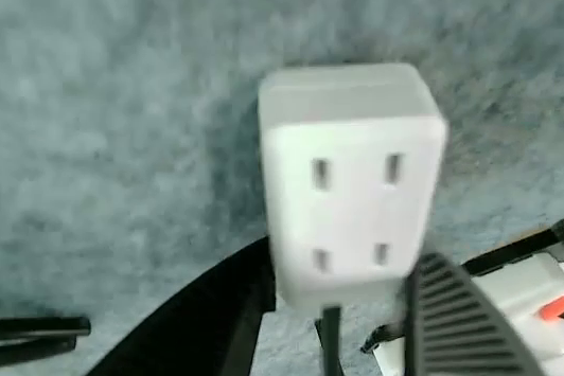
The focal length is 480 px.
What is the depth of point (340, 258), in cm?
9.8
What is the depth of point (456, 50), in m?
0.093
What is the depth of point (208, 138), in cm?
9.0
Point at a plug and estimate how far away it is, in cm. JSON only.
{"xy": [353, 136], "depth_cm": 7.4}
